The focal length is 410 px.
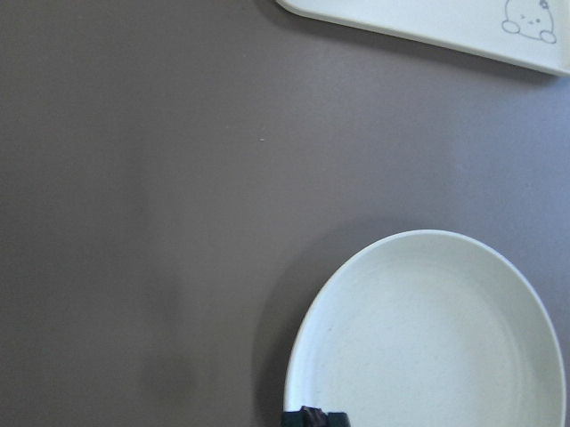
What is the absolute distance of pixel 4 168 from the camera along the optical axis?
241 millimetres

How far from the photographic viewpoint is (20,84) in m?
0.252

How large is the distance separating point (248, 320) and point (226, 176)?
0.310ft

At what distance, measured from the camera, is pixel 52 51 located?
10.24 inches

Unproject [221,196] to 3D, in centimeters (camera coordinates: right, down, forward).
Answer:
(-4.2, -1.3, 27.1)

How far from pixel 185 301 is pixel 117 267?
45 millimetres

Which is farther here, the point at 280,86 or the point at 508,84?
the point at 508,84

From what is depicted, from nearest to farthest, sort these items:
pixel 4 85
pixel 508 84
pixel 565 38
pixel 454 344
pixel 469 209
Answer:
pixel 4 85 → pixel 454 344 → pixel 469 209 → pixel 508 84 → pixel 565 38

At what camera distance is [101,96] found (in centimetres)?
26.3

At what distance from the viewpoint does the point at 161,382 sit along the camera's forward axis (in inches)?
9.53

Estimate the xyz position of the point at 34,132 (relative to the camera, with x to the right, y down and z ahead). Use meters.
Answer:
(-0.151, -0.050, 0.249)

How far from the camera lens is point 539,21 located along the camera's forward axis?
37.3 cm

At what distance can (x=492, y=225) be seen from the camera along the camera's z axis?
1.057 feet

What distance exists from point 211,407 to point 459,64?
1.046 feet

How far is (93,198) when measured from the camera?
251mm

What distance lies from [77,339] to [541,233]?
0.344m

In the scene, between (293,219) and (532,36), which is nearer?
(293,219)

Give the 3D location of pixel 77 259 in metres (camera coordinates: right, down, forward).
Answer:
(-0.121, 0.025, 0.243)

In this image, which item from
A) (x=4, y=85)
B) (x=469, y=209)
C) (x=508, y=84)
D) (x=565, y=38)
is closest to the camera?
(x=4, y=85)

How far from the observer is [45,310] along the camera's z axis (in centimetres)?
23.4

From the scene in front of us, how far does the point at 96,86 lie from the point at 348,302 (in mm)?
214

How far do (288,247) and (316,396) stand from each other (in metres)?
0.095
